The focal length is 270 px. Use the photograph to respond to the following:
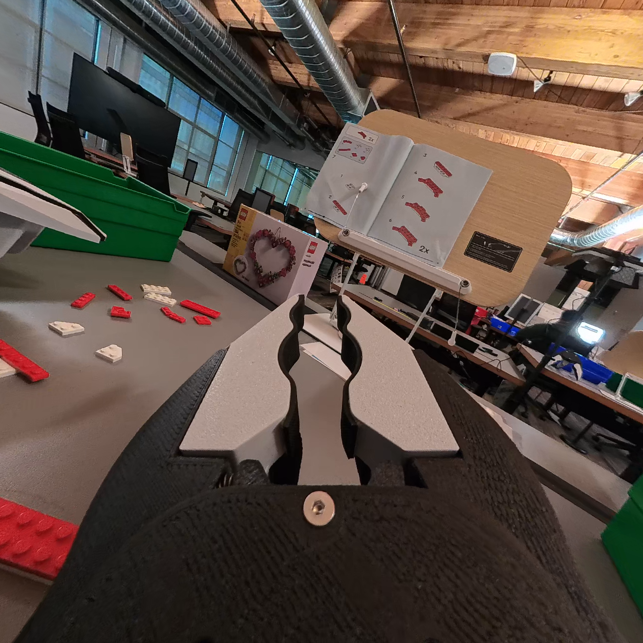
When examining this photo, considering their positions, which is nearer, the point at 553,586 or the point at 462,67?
the point at 553,586

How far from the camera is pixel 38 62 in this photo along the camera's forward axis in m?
4.478

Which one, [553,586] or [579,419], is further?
[579,419]

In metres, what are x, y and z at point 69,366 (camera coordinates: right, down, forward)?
(-0.180, 0.032, 0.193)

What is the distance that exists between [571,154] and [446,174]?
560.1cm

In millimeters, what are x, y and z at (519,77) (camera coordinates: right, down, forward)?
(2309, -2840, 3140)

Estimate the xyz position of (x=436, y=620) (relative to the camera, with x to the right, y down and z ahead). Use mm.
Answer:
(16, 42, 38)

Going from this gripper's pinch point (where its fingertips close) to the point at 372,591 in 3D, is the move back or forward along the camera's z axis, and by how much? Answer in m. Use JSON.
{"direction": "back", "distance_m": 0.112}

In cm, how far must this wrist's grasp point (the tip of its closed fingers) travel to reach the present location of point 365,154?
40.1

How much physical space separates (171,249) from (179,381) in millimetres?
338

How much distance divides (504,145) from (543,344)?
2655 millimetres

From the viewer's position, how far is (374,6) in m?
3.061

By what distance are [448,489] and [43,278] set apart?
395 mm

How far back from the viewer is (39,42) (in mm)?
4410

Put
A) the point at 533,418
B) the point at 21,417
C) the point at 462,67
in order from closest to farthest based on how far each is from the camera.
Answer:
the point at 21,417 < the point at 533,418 < the point at 462,67

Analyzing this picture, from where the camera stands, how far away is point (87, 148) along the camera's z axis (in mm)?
3255

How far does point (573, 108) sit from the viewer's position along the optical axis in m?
3.239

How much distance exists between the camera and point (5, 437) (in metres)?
0.138

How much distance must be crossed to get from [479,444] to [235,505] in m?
0.056

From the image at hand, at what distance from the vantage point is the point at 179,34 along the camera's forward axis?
414.1 centimetres

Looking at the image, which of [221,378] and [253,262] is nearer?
[221,378]

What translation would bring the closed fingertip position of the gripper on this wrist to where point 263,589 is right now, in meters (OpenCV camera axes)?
(-0.009, 0.054, -0.112)

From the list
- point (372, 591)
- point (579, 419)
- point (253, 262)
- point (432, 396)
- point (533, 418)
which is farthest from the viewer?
point (579, 419)

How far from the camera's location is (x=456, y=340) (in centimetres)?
151.7

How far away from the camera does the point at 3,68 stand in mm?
4227

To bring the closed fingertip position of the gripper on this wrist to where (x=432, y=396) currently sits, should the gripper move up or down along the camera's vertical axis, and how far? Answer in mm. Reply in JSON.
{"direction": "down", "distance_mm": 35}

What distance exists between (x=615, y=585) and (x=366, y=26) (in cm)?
465.1
